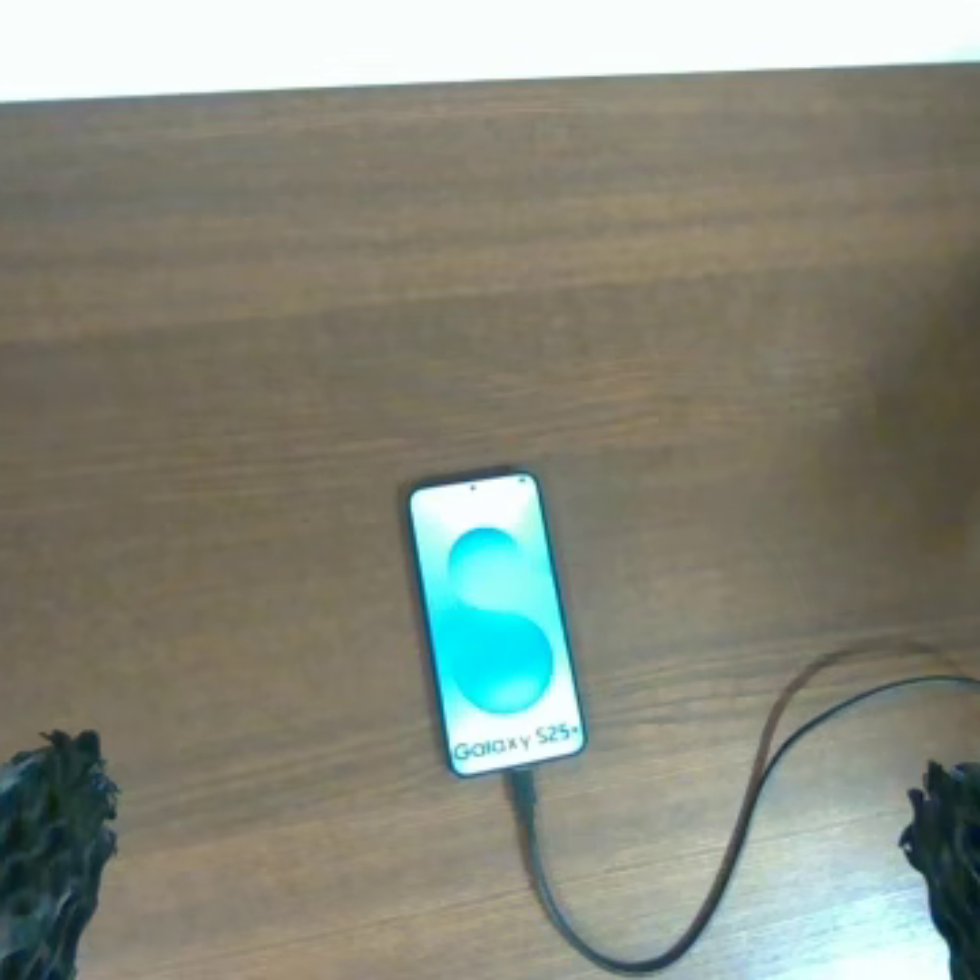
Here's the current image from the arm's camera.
Query: What's the phone's width in m? No need to be exact. Just the number.
Result: 0.08
Query: How far does the camera sit from the phone in m? No need to be exact. Just the number.
Result: 0.50
Query: Figure out the length of the phone. Use m. No need to be exact. Just the number.
Result: 0.16
